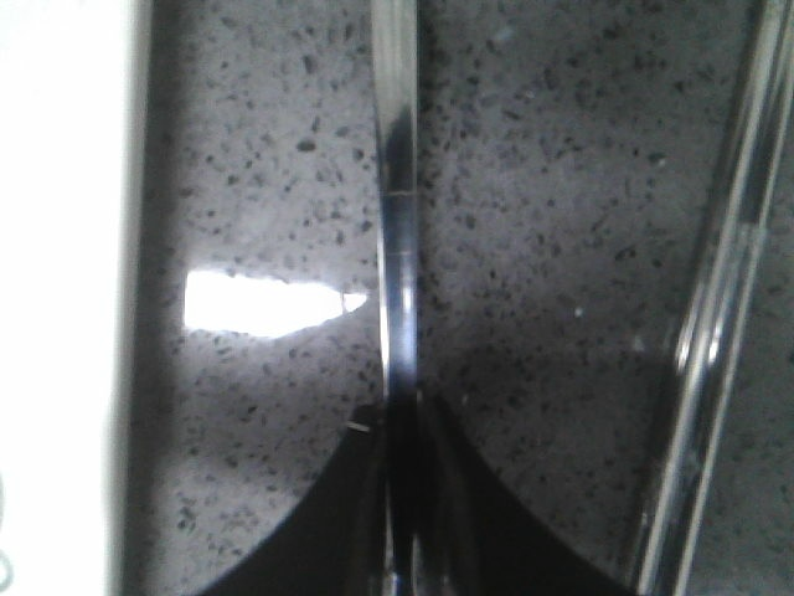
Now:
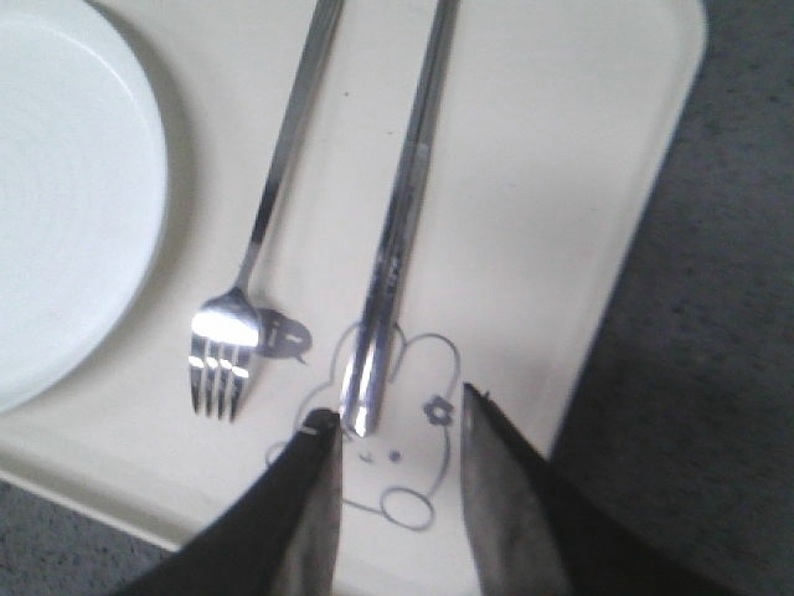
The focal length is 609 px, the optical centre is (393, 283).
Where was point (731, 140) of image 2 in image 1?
out of view
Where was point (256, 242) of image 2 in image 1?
out of view
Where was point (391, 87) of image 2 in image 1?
out of view
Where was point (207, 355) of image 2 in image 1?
out of view
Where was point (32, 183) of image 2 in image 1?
out of view
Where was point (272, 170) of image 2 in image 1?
out of view
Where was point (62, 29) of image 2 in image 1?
out of view
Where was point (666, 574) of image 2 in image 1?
on the gripper
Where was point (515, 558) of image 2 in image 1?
on the gripper
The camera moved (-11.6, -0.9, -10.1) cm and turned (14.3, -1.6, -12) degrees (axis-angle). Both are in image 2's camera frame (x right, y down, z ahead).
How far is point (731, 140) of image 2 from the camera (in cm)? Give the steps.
Match in image 1: out of view, so can't triangulate
Estimated depth ≈ 23.0 cm
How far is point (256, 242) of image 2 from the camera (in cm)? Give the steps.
Match in image 1: out of view, so can't triangulate
Estimated depth ≈ 23.8 cm
